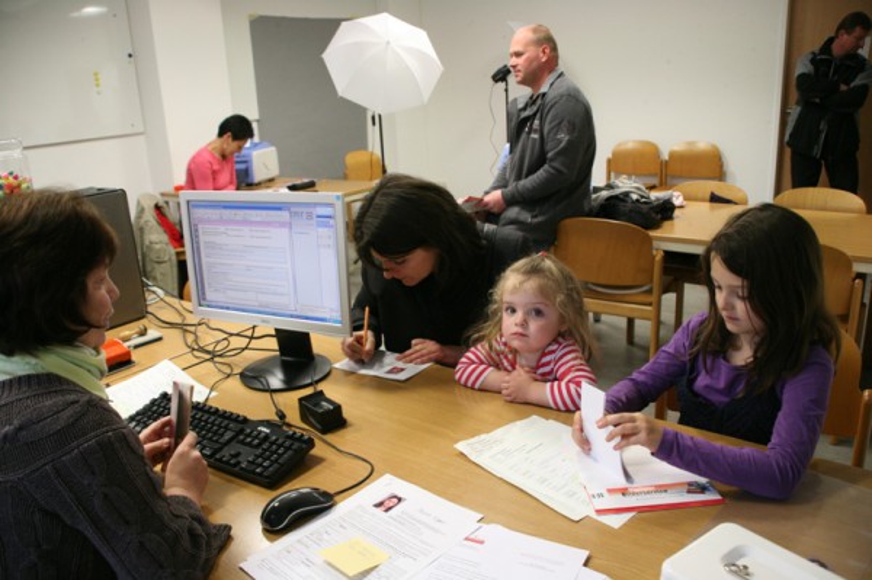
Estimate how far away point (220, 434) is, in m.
1.338
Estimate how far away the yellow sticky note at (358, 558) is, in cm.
102.3
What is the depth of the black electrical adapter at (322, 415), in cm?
143.6
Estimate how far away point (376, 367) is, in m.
1.739
